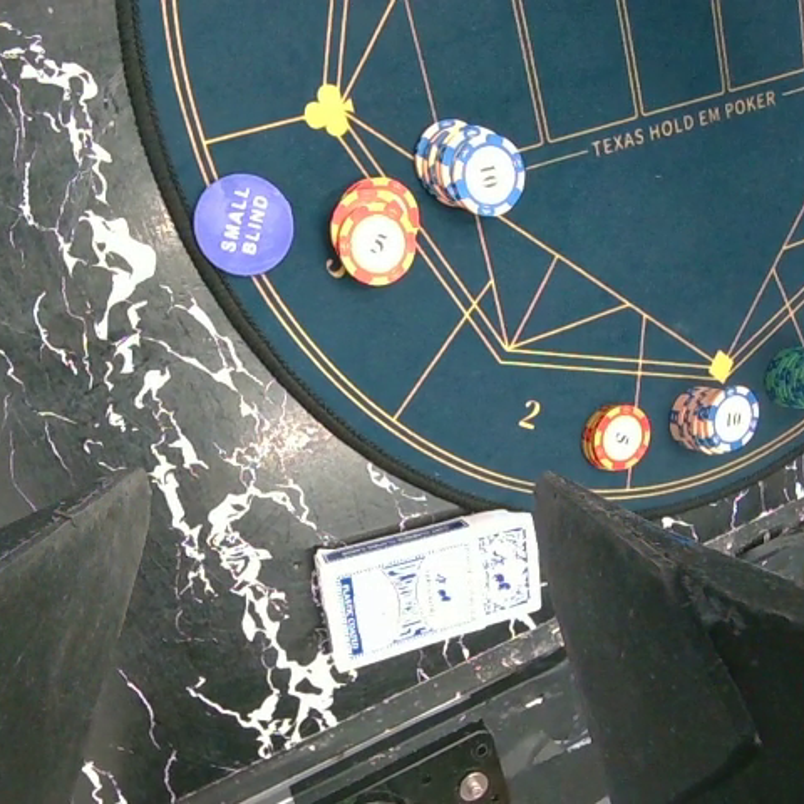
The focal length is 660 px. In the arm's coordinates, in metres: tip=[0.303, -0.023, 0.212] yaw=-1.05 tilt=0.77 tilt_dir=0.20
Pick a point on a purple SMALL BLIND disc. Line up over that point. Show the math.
Purple SMALL BLIND disc: pixel (243, 223)
Going straight down, the gripper lands at: (229, 387)
Gap right in the image: about 0.006 m
Gap up in the image: about 0.081 m
Image right, in the arm's axes = (cos(yaw), sin(yaw)) = (cos(-1.05), sin(-1.05)) = (0.498, -0.867)
Image up, in the arm's axes = (-sin(yaw), cos(yaw)) = (0.867, 0.498)
Move = gap right * image right + gap up * image up = 0.006 * (0.498, -0.867) + 0.081 * (0.867, 0.498) = (0.073, 0.035) m
Target = tip + move = (0.303, -0.023) + (0.073, 0.035) = (0.376, 0.012) m
Length of the move = sqrt(0.073^2 + 0.035^2) = 0.081 m
Lined up before moving (within 0.02 m)? 0.081 >= 0.02, so no
